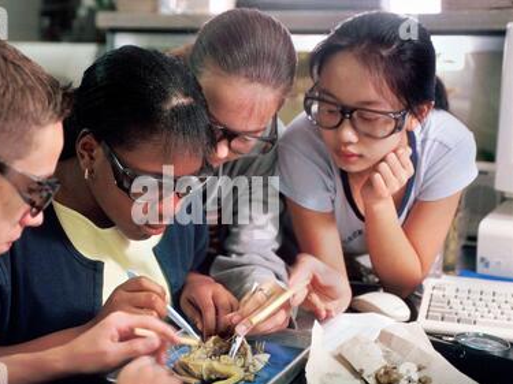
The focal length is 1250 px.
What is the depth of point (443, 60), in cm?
212.6
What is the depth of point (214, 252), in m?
2.155
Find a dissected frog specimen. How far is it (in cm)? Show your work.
Pixel: (220, 368)
Endpoints: (175, 372), (267, 361)
Size in pixels = √((267 − 175)² + (372 − 361)²) = 93 px
Real size ≈ 13.0 cm
Distance from the camera = focal length × real size ÷ size in pixels = 1250 × 13.0 ÷ 93 = 174.7 cm
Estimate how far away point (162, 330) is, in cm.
175.5
